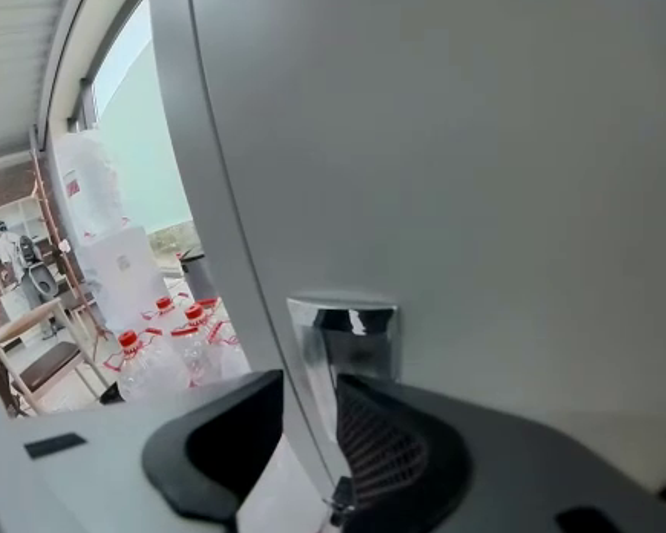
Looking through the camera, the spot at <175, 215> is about 53.7 inches away.
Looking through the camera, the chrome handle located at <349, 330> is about 3.7 inches away.
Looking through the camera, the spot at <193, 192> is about 3.3 inches away.
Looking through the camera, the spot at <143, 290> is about 34.9 inches away.
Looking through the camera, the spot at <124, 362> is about 22.6 inches away.
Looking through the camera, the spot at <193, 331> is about 26.4 inches away.
